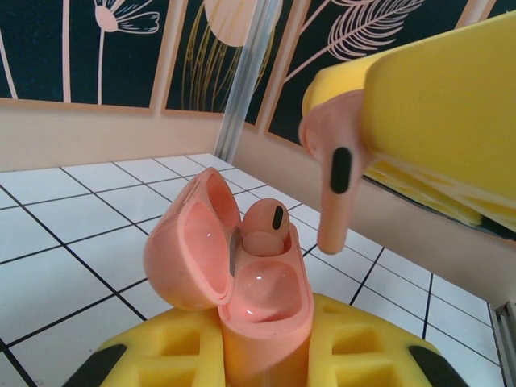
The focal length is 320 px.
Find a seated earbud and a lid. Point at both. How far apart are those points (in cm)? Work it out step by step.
Seated earbud: at (266, 223), depth ≈ 9.8 cm
Lid: at (190, 246), depth ≈ 6.5 cm
Offset in the image plane ≈ 1.7 cm
Depth offset = 9.8 - 6.5 = 3.3 cm
Straight-line distance = √(offset in the image plane² + depth offset²) = √(1.7² + 3.3²) = 3.7 cm
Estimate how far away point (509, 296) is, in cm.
62.0
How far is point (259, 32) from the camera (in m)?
0.780
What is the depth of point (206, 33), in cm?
67.2
